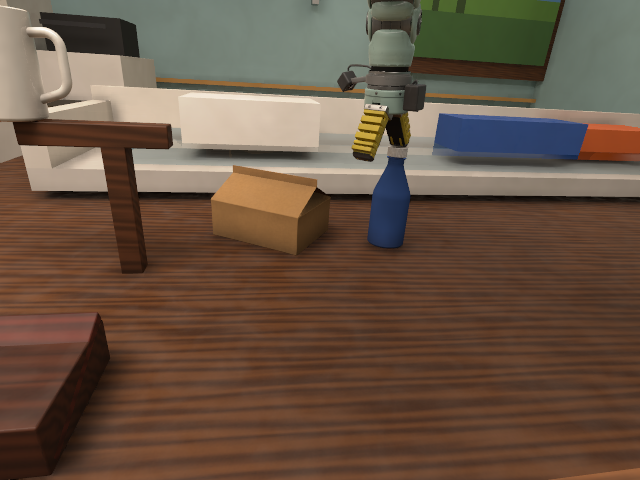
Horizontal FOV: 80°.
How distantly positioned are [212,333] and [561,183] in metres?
1.011

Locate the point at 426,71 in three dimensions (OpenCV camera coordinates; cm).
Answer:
(88.8, -140.6, 316.0)

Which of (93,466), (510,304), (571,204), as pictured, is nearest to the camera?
(93,466)

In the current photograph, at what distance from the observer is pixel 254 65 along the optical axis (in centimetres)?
302.3

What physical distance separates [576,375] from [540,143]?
0.898m

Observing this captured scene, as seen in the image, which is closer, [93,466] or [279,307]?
[93,466]

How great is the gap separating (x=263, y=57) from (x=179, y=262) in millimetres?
2835

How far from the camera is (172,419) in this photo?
1.103 feet

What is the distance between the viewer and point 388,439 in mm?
330

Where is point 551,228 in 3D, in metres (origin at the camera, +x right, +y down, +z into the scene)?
(0.523, -0.026, 0.856)

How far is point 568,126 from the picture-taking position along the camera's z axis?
43.56 inches

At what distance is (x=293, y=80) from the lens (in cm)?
311.2

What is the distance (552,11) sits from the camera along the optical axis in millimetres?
3099

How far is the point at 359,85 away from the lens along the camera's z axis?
3.208m

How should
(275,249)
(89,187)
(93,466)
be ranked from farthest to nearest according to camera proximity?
(89,187) > (275,249) > (93,466)

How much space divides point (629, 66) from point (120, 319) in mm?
3412

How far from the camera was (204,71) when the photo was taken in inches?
117.52

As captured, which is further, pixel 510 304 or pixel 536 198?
pixel 536 198

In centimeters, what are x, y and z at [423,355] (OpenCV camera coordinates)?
(11.9, 13.2, 43.4)

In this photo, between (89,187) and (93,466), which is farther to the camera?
(89,187)

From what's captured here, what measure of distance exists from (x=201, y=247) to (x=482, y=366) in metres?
0.473

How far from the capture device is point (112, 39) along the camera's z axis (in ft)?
6.611

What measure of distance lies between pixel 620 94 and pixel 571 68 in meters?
0.552
